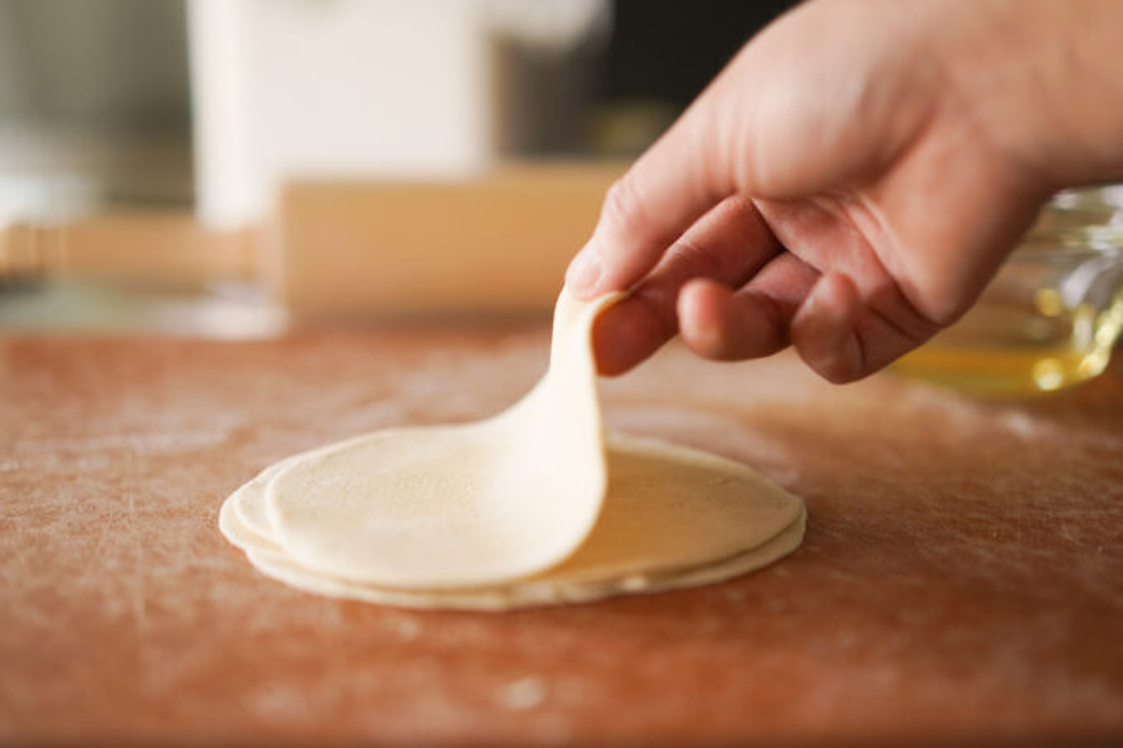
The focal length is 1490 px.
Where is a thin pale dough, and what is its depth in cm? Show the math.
Location: (512, 507)
Opposite edges: (220, 517), (795, 497)
Apparent span = √((795 - 220)² + (517 - 497)²) = 575 px
Real span ≈ 12.0 cm
Depth = focal length · real span / apparent span = 1490 · 12.0 / 575 = 31.1 cm
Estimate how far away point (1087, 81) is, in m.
0.29
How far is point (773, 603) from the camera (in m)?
0.29
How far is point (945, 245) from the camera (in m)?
0.31
